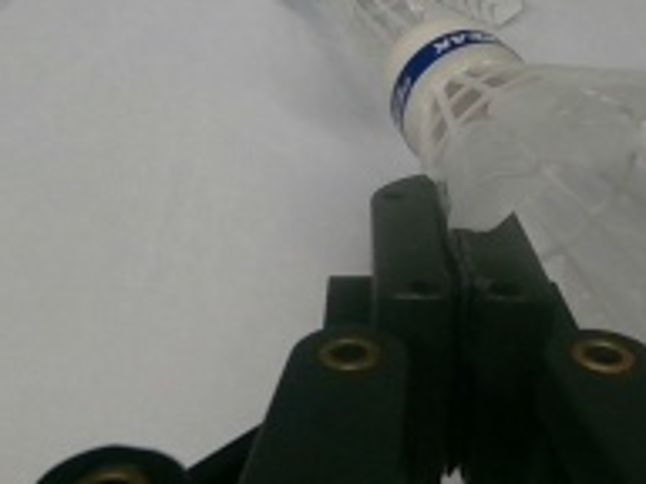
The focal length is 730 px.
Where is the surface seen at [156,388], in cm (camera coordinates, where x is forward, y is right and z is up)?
(18.3, -4.0, -3.6)

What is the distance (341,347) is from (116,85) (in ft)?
0.592

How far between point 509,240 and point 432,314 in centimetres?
1.9

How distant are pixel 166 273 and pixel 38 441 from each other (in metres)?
0.051

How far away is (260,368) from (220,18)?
0.384ft

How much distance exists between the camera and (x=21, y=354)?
0.650 ft

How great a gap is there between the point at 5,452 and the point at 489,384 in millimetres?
149

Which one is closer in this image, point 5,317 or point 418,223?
point 418,223

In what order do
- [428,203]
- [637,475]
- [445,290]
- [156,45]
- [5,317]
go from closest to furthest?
[637,475] → [445,290] → [428,203] → [5,317] → [156,45]

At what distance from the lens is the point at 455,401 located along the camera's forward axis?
84mm

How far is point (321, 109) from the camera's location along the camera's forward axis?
206mm

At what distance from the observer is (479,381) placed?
0.079 meters

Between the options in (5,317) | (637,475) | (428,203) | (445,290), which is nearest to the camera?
(637,475)

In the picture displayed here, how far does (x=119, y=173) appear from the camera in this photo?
21.7 cm

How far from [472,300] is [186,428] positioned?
11.3 centimetres

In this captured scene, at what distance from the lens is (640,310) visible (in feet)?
0.425

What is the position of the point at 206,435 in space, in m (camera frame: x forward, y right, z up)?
(0.174, -0.027, -0.045)

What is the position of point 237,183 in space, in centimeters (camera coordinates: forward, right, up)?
(20.3, -2.3, 1.6)

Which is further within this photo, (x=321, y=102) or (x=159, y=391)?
(x=321, y=102)

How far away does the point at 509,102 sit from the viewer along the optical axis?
0.382ft

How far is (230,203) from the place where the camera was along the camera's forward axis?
201 mm

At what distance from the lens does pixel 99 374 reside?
18.9 centimetres

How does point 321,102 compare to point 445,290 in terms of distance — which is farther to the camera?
point 321,102
